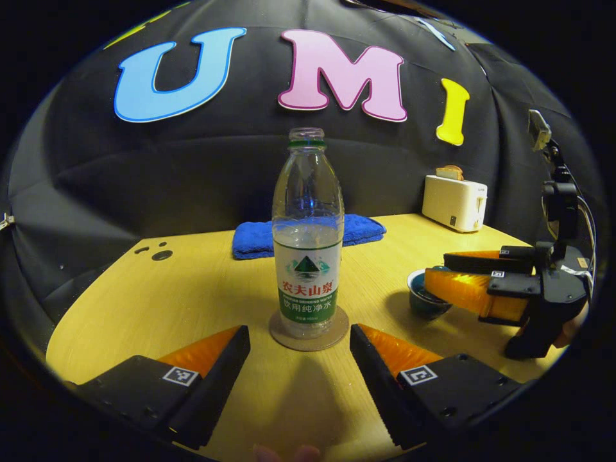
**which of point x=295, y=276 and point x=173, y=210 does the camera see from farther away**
Point x=173, y=210.

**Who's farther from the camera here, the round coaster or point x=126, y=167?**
Point x=126, y=167.

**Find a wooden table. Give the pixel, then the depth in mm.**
x=158, y=301, 239mm

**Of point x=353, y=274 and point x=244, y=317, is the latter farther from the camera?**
No.

